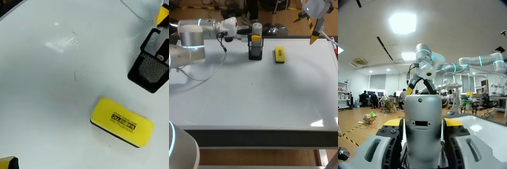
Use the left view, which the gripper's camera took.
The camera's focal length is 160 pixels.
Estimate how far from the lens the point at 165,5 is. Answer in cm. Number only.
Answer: 22.2
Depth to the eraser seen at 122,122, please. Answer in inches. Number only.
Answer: 10.4
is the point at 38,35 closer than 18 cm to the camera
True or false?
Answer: false
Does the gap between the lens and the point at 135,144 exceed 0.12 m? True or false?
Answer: true
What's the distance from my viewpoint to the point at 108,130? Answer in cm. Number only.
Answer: 26.2
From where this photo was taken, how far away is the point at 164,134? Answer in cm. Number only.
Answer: 27.8
